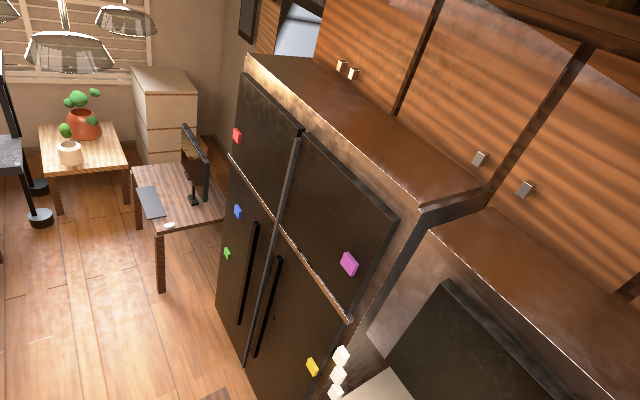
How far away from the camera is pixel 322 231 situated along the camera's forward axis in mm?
1388

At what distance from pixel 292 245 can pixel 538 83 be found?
44.24 inches

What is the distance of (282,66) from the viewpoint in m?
1.69

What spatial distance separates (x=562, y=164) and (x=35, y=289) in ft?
11.58

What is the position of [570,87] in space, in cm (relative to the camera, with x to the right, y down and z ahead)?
(71.5, -32.1, 97.2)

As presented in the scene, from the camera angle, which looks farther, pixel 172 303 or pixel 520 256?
pixel 172 303

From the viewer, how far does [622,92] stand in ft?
2.90

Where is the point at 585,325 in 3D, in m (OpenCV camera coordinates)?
(0.665, 0.314, 0.852)

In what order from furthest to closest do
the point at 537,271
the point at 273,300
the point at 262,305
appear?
1. the point at 262,305
2. the point at 273,300
3. the point at 537,271

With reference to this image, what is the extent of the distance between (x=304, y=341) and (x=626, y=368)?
1239 mm

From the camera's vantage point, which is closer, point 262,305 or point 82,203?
point 262,305

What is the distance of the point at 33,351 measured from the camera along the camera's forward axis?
2.37 meters

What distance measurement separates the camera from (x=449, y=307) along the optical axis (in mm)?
933

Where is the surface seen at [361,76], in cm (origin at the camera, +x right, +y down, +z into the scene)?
(19.8, -58.9, 162.4)

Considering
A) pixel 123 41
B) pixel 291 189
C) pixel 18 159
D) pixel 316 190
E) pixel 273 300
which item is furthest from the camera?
pixel 123 41

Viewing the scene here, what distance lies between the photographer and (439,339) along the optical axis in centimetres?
98.0

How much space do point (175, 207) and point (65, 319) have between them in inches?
45.42

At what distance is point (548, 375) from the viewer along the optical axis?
79.2cm

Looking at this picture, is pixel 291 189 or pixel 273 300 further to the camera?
pixel 273 300

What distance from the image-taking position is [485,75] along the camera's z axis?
45.57 inches

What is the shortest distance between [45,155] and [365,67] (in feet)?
10.45

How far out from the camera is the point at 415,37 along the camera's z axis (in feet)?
4.43

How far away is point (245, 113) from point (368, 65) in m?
0.67
